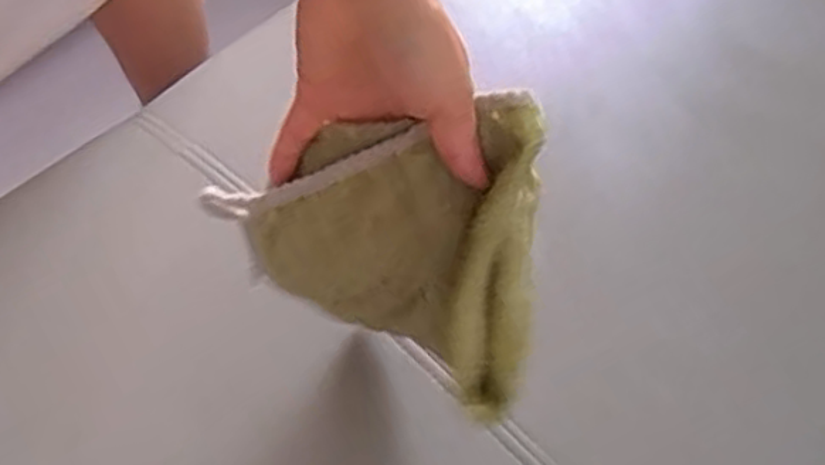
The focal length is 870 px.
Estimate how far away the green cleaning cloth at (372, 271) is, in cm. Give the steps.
Edge pixels: (200, 199), (539, 199)
Actual span: about 16.6 cm
Span in pixels = 539 - 200 = 339 px
Distance from the camera = focal length * actual span / span in pixels = 870 * 16.6 / 339 = 42.6 cm
